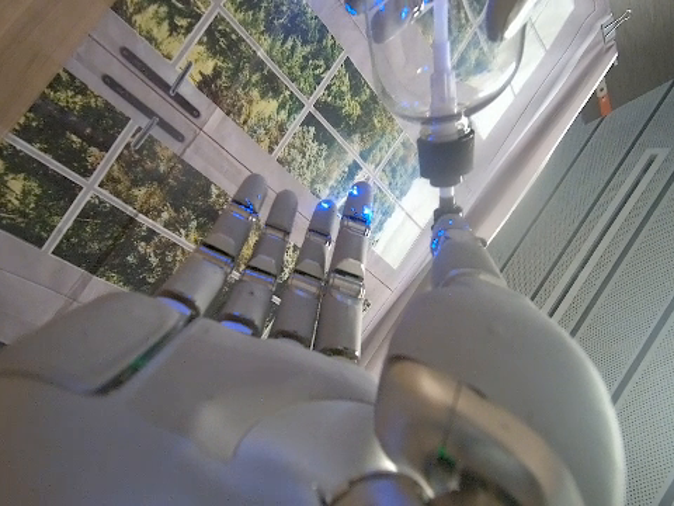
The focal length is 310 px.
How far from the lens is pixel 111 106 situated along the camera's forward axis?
47.7 centimetres

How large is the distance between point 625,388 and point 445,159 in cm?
130.4

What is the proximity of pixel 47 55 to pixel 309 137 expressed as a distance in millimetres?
377

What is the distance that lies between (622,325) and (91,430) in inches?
59.29

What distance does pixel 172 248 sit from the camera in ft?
1.847

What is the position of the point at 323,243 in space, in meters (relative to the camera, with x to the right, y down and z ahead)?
(-0.006, -0.004, 0.148)

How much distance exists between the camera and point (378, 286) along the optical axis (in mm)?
787

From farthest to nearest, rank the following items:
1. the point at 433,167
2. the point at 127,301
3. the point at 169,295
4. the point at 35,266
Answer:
the point at 35,266 → the point at 433,167 → the point at 169,295 → the point at 127,301

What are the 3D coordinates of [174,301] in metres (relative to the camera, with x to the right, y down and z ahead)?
(-0.049, 0.014, 0.095)

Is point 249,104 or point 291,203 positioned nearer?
point 291,203

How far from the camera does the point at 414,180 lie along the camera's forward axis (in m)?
0.750

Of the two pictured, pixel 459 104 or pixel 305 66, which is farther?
pixel 305 66

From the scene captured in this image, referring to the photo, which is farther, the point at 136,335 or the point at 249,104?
the point at 249,104

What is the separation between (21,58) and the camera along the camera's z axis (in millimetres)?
348

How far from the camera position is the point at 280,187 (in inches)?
24.39

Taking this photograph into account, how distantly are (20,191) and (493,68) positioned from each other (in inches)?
24.12

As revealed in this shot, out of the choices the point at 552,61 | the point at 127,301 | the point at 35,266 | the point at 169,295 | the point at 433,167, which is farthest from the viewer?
the point at 552,61

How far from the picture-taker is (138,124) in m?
0.497

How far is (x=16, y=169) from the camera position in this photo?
1.469 ft

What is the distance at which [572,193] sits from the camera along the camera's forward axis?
4.915 feet

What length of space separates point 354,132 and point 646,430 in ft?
3.905

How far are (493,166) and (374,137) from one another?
0.373 m

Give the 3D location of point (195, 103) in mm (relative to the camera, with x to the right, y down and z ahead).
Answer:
(-231, -227, 523)
